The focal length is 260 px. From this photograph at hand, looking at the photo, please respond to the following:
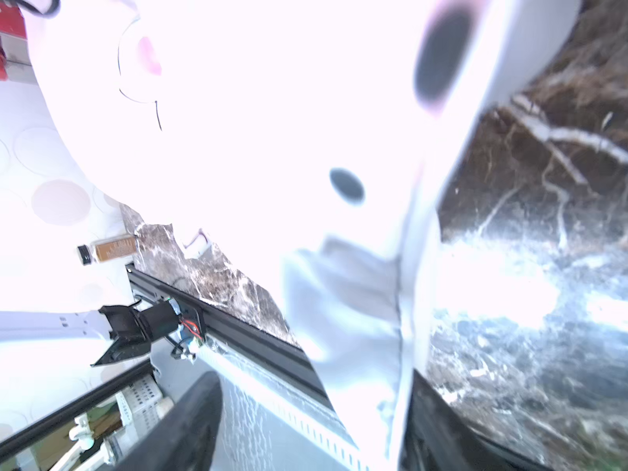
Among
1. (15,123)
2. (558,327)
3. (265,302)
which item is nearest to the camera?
(558,327)

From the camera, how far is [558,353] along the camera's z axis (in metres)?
0.171

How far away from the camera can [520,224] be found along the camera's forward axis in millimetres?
167

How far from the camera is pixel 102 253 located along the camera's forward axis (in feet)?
1.863

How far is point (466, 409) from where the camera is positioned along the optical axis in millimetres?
217

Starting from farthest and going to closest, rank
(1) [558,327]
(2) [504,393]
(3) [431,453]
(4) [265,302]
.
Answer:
(4) [265,302] > (2) [504,393] > (1) [558,327] > (3) [431,453]

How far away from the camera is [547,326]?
17.1 cm

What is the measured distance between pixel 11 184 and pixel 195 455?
774mm

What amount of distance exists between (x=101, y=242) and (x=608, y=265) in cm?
76.0

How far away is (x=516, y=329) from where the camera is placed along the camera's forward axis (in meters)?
0.182

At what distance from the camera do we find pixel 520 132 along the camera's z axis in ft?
0.514

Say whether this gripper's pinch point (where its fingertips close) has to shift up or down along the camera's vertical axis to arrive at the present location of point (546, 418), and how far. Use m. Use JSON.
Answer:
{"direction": "down", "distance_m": 0.067}

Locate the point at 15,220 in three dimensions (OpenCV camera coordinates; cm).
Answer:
(-63.8, -3.0, 54.6)

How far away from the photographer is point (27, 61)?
1.292 feet

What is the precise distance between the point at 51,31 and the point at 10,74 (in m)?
0.259

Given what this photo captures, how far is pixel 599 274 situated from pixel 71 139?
1.589 ft

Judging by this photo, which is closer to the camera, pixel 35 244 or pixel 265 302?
pixel 265 302

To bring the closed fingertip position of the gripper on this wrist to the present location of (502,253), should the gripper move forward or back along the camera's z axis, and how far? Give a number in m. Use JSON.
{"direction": "forward", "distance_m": 0.081}

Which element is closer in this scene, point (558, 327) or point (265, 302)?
point (558, 327)

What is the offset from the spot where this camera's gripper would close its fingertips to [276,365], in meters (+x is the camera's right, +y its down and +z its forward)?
(-0.052, 0.119, 0.273)

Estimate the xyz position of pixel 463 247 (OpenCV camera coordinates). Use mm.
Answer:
(106, 8, 190)

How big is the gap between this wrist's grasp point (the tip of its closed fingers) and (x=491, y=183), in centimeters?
15.9

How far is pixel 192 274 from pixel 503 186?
1.519 ft

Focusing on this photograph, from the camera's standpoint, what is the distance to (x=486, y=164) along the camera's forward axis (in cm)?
17.0

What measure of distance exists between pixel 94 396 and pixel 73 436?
0.541m

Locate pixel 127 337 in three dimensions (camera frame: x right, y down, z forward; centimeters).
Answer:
(-30.8, 15.6, 42.7)
